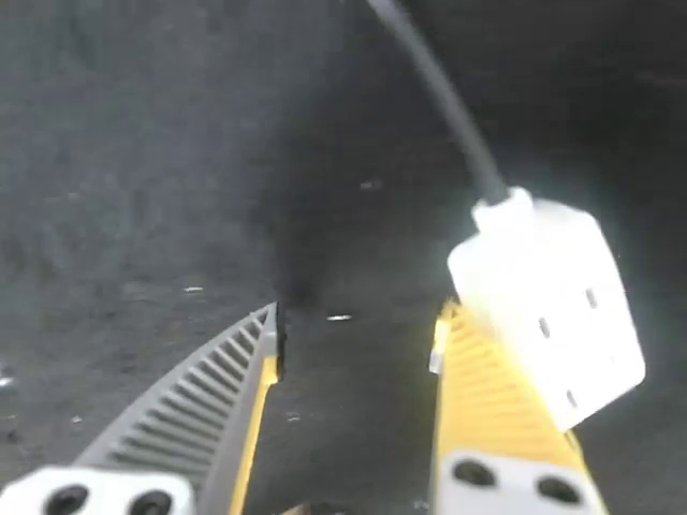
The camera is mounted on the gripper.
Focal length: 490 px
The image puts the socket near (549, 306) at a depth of 10 centimetres.
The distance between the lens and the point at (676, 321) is 14 centimetres.
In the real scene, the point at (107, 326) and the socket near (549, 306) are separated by 11 centimetres, point to point.
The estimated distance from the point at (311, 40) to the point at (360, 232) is 5 centimetres.
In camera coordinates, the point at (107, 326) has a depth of 13 centimetres.
